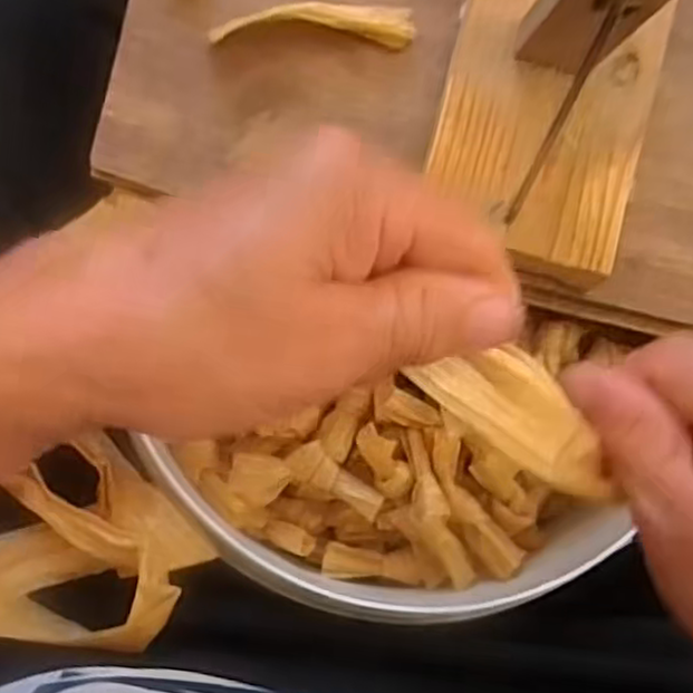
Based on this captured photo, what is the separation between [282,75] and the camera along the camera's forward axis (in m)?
0.38

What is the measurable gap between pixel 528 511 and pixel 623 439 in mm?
174

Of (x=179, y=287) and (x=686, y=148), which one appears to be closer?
(x=179, y=287)

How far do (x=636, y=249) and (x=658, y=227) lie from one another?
0.58 inches

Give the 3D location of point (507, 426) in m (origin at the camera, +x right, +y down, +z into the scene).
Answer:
(0.045, 0.024, 0.235)

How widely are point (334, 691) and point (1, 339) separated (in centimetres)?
37.9

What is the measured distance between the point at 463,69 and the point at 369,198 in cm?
21.1

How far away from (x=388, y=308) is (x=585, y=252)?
0.20 m

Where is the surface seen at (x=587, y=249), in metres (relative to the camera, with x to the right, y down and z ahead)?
(0.102, -0.039, 0.364)

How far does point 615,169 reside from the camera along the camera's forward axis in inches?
14.65

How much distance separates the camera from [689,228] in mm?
395

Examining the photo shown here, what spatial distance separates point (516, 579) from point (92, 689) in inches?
8.22

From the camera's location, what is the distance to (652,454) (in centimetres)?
24.4

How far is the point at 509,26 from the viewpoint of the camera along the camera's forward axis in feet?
1.23

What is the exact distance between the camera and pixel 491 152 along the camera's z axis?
1.201ft

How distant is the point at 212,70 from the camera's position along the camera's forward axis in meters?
0.38

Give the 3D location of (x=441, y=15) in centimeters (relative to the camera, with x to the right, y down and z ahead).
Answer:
(4.1, -14.7, 39.5)

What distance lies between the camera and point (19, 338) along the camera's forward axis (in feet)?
0.55

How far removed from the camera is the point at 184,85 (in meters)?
0.37
